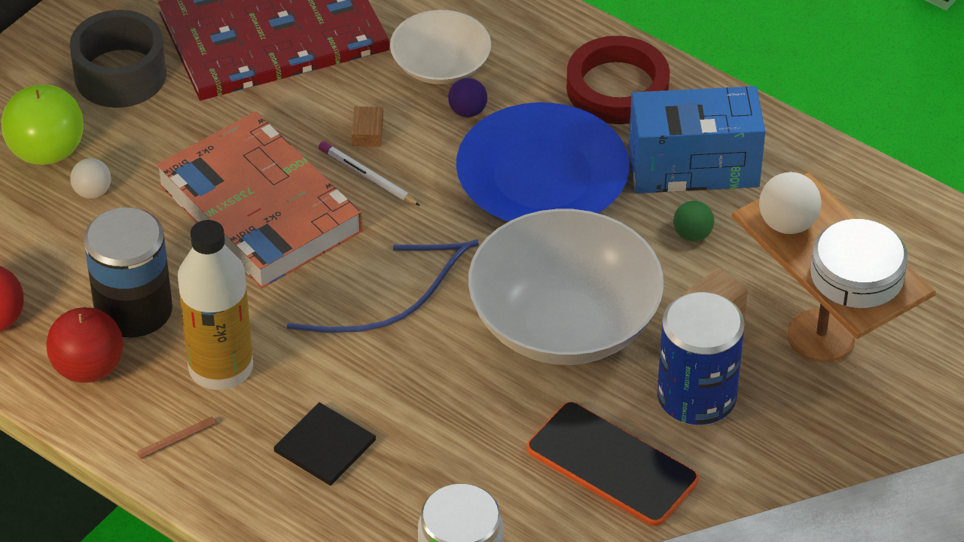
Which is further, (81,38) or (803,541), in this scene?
(81,38)

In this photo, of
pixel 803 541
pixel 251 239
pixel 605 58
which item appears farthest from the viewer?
pixel 605 58

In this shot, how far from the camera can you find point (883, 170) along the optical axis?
288.2 cm

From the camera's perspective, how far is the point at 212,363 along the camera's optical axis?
8.735ft

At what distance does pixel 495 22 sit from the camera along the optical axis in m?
3.025

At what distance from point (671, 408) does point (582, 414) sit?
8.2 cm

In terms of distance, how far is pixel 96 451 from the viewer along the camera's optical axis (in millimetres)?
2641

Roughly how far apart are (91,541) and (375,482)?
1146mm

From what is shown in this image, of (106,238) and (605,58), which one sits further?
(605,58)

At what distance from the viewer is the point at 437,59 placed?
2.982 m

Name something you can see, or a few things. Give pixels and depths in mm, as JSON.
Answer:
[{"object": "box", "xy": [696, 139], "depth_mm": 2808}, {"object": "book", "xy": [260, 198], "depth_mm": 2815}]

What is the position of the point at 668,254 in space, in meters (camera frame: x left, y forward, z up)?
(-0.181, 2.806, 0.016)

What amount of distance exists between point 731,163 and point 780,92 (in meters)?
1.411

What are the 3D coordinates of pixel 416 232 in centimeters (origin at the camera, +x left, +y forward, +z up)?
(6.4, 282.4, 3.7)

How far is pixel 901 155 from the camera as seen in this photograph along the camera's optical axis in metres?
4.142

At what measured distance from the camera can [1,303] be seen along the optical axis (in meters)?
2.696

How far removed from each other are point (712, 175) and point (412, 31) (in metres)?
0.365

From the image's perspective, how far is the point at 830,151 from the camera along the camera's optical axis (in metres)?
2.899
